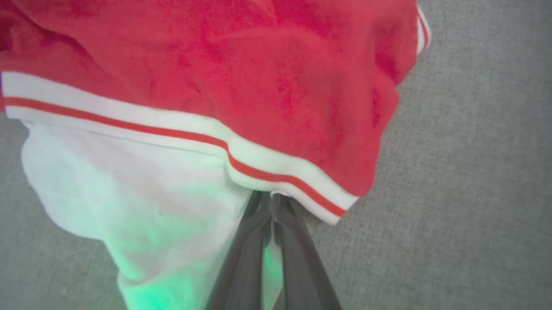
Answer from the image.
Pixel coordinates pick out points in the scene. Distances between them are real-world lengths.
Question: Could you work out the distance between the spot at pixel column 464, row 52 and the spot at pixel column 340, row 201?
Answer: Looks like 9.1 centimeters.

Question: What's the camera depth reading for the spot at pixel column 450, row 265?
Answer: The spot at pixel column 450, row 265 sits about 8.4 centimeters away.

Question: If I'm looking through this camera, how far away is the spot at pixel column 464, row 52?
Answer: Maybe 9.5 centimeters.

Question: Which has the lower depth value, the spot at pixel column 120, row 132 or the spot at pixel column 443, row 252?
Answer: I'd say the spot at pixel column 443, row 252.

Question: From the camera, how far is the spot at pixel column 508, row 193?
Answer: The camera is 8.5 centimeters from the spot at pixel column 508, row 193.

Question: I want to know how far the spot at pixel column 416, row 266 is from the camera.
Answer: The spot at pixel column 416, row 266 sits about 8.4 centimeters away.

Question: Less than 10 centimeters between the lens and the spot at pixel column 340, row 201?
Answer: yes

